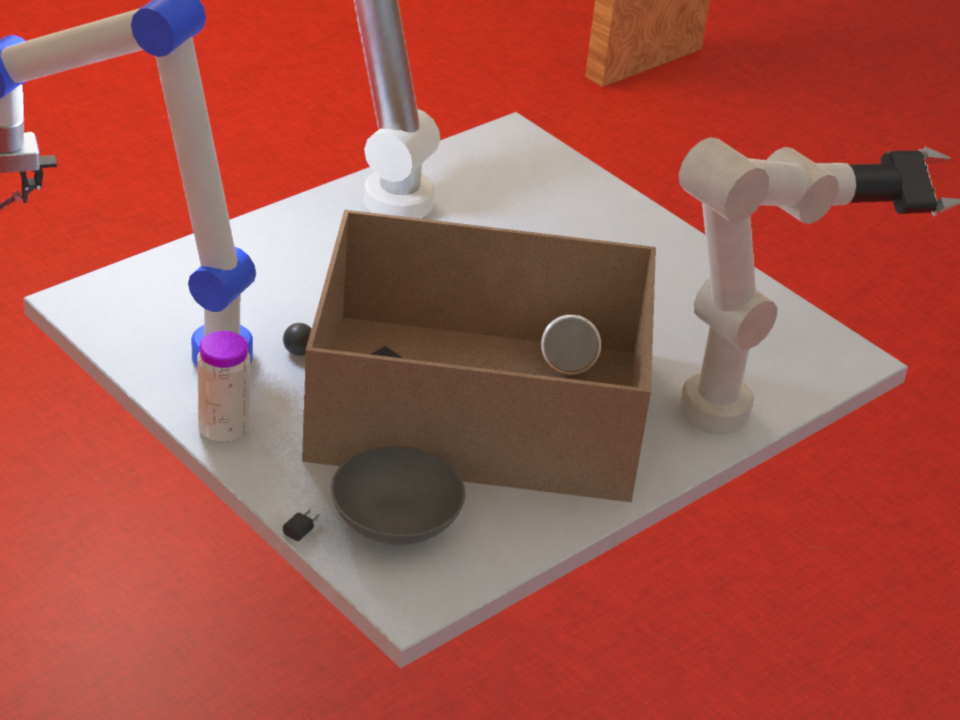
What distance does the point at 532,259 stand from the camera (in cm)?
246.9

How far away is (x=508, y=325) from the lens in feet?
8.318

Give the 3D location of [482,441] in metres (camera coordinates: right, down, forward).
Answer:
(0.003, 0.096, 2.276)

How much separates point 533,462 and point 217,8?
2.787m

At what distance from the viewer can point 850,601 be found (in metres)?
3.297

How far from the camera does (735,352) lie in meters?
2.371

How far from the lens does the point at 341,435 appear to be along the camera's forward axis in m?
2.291

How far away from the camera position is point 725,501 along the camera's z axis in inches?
136.86

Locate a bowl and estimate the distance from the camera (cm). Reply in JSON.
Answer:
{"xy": [397, 494], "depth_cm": 228.2}

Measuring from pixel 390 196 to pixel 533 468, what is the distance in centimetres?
60.2

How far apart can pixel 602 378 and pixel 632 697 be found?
0.785 metres

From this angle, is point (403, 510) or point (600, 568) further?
point (600, 568)

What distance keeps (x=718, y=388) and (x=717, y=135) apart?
86.03 inches

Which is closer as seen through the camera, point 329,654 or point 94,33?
point 94,33

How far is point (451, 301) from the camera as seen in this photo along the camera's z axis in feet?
8.269

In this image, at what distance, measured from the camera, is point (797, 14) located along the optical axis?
5029mm

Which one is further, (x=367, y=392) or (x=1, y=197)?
(x=1, y=197)

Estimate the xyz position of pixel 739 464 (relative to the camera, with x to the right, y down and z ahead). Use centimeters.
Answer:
(32.3, 13.0, 239.6)
